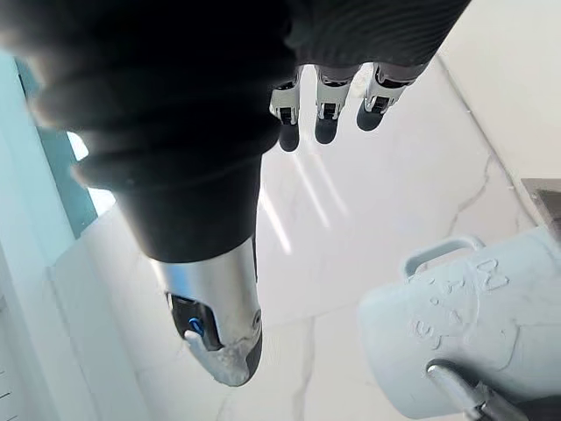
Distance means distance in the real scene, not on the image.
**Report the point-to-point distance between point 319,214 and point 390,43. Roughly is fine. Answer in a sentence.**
My estimate is 57 cm.

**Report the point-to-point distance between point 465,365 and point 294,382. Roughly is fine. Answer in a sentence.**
My estimate is 64 cm.

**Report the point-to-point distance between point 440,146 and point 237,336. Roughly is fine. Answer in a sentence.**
My estimate is 62 cm.

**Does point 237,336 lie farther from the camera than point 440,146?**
No.

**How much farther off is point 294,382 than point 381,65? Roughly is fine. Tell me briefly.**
by 56 cm

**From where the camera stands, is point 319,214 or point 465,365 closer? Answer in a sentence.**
Point 465,365 is closer.

